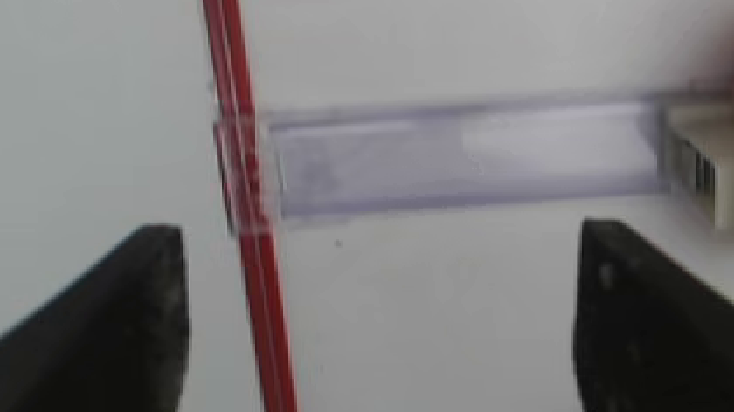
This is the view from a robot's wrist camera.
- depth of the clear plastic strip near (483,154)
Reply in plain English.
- The camera is 10.3 inches from the clear plastic strip near (483,154).
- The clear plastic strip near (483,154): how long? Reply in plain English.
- close to 4.7 inches
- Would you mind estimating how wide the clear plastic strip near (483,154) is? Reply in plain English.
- Just about 1.2 inches.
